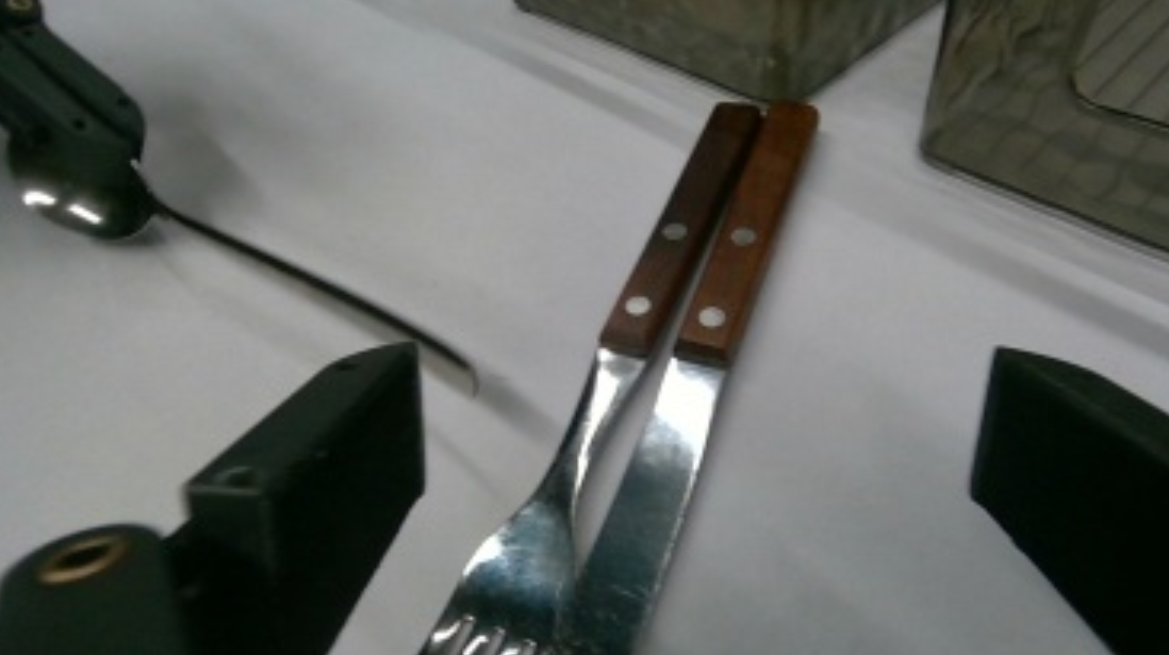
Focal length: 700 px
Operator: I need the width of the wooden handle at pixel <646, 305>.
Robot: Around 0.014 m, I'd say.
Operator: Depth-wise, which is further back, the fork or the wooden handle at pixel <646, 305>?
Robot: The wooden handle, I'd say.
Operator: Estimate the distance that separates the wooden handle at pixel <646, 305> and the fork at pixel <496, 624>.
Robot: approx 0.076 m
